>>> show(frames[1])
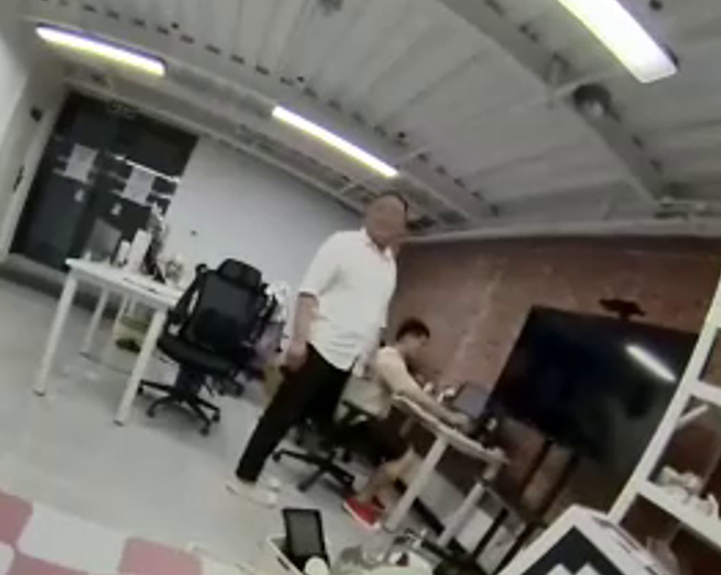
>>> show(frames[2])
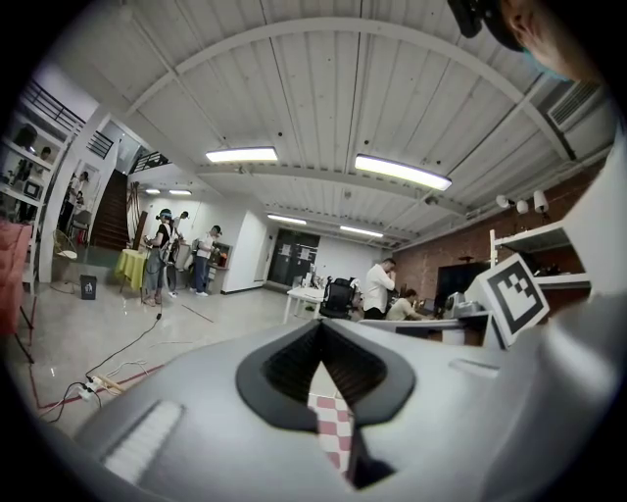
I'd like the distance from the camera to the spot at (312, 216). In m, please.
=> around 4.46 metres
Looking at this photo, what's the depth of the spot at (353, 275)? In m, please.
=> around 4.94 metres
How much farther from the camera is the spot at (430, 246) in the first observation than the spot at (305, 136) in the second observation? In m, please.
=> 3.84 metres
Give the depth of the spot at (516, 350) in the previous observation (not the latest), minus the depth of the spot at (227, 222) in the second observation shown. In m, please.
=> -1.09 metres
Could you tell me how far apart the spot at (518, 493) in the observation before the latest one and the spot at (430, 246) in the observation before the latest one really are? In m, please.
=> around 3.72 metres
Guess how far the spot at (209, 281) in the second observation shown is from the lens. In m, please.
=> around 3.20 metres
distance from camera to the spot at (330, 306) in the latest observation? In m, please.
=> around 3.13 metres
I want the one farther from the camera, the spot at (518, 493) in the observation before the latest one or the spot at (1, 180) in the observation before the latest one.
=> the spot at (1, 180) in the observation before the latest one
